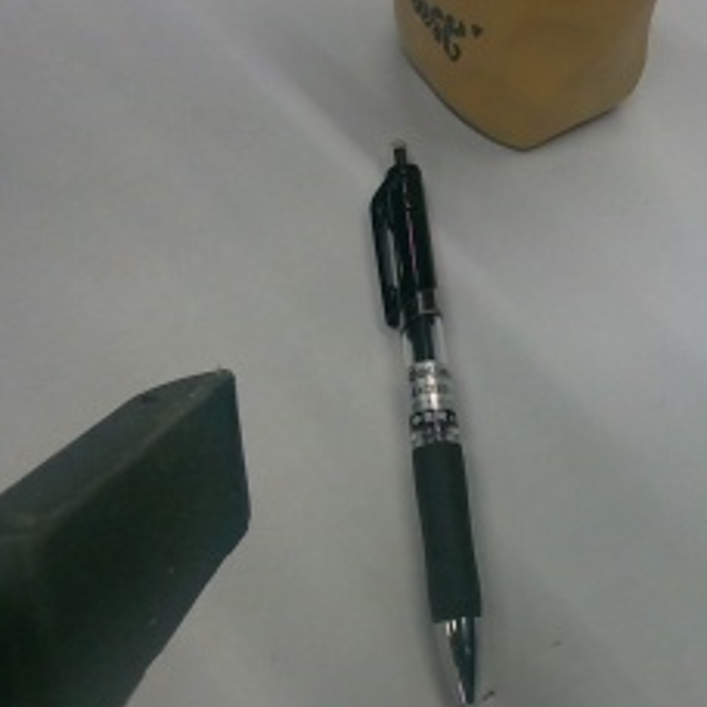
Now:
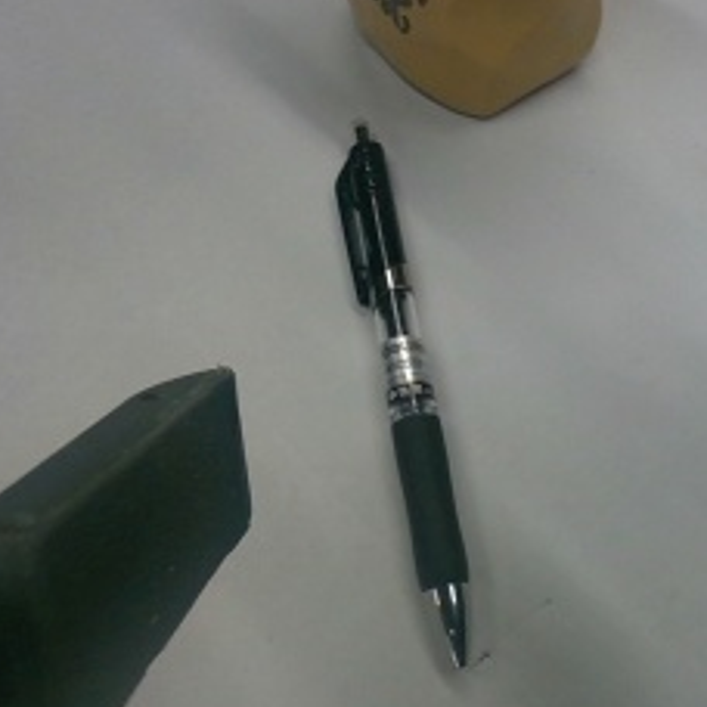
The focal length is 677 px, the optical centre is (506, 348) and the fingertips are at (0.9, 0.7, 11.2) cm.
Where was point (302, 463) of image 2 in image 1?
[317, 481]
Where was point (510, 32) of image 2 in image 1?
[558, 70]
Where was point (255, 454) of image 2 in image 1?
[266, 465]
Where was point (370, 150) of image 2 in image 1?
[408, 172]
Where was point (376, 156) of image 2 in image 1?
[414, 178]
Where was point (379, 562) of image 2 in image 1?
[389, 588]
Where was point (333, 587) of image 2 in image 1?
[341, 610]
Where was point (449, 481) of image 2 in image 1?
[467, 512]
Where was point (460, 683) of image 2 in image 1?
out of view
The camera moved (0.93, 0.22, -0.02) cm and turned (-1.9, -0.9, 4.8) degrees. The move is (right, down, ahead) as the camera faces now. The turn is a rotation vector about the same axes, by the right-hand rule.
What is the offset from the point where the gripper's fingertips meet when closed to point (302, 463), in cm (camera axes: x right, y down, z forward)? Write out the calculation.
Match in image 1: (317, 481)
Lens distortion: small
Corrected for the turn = (317, 481) rotated by (1.9, 0.9, -4.8) degrees = (340, 472)
Parallax in x = 340 - 302 = 38 px
Pixels from centre = 340 - 506 = -166 px
Depth = (focal length * move right - pixels from centre * move ahead) / parallax = (677 * 0.93 - (-166) * (-0.02)) / 38 = (629.61 - 3.32) / 38 = 626.29 / 38 = 16.5 cm
Right of the camera = (x - centre x) * depth / focal length = (302 - 506) * 16.5 / 677 = -5.0 cm
Down from the camera = (y - centre y) * depth / focal length = (463 - 348) * 16.5 / 677 = 2.8 cm
From the fingertips = (right, down, depth) - fingertips = (-5.0, 2.8, 16.5) - (0.9, 0.7, 11.2) = (-5.9, 2.1, 5.3) cm
If I closed now, would that point be between the fingertips? no
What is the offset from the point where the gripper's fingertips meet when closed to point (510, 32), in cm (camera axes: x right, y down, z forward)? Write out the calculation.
Match in image 1: (558, 70)
Lens distortion: small
Corrected for the turn = (558, 70) rotated by (1.9, 0.9, -4.8) degrees = (545, 39)
Parallax in x = 545 - 510 = 35 px
Pixels from centre = 545 - 506 = 39 px
Depth = (focal length * move right - pixels from centre * move ahead) / parallax = (677 * 0.93 - 39 * (-0.02)) / 35 = (629.61 - (-0.78)) / 35 = 630.39 / 35 = 18.0 cm
Right of the camera = (x - centre x) * depth / focal length = (510 - 506) * 18.0 / 677 = 0.1 cm
Down from the camera = (y - centre y) * depth / focal length = (32 - 348) * 18.0 / 677 = -8.4 cm
From the fingertips = (right, down, depth) - fingertips = (0.1, -8.4, 18.0) - (0.9, 0.7, 11.2) = (-0.8, -9.1, 6.8) cm
If I closed now, would that point be between the fingertips? no
